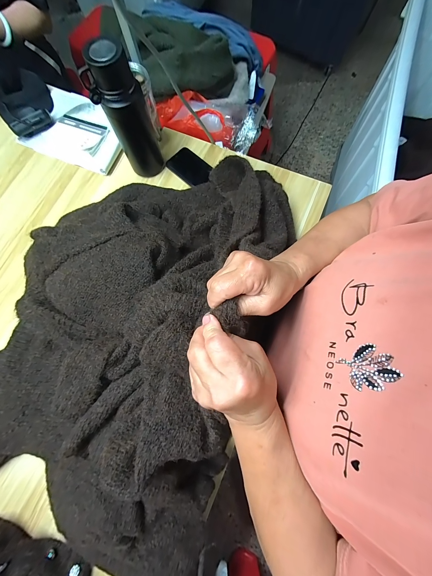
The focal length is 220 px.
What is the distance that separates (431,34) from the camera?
0.763 metres

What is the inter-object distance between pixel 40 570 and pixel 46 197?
2.498 ft

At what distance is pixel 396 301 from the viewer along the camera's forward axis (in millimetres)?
181

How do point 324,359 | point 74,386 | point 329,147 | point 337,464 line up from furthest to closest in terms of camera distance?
point 329,147 → point 74,386 → point 324,359 → point 337,464

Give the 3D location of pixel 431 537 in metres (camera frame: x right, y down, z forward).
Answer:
(0.122, 0.141, 0.126)

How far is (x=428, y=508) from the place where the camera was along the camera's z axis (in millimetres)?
131

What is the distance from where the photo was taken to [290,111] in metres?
1.395

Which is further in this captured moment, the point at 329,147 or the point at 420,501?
the point at 329,147

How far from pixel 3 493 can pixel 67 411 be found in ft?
0.984

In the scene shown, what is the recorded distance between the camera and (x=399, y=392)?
0.541 ft

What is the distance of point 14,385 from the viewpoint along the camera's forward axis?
0.406m

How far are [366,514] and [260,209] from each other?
436mm

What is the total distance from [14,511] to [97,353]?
1.293 feet

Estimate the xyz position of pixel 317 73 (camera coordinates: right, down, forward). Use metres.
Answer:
(0.637, -1.348, 1.403)

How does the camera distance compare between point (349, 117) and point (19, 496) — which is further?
point (349, 117)

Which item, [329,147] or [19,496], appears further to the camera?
[329,147]

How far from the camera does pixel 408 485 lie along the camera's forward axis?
14.1cm

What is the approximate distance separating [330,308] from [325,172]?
1440 mm

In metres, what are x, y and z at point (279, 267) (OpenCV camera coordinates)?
(0.065, -0.021, 0.231)

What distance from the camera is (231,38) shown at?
2.293ft

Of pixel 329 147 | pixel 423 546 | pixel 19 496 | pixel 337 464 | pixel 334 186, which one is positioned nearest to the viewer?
pixel 423 546

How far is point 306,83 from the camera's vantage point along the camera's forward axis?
140.0 cm

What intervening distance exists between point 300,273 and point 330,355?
89mm
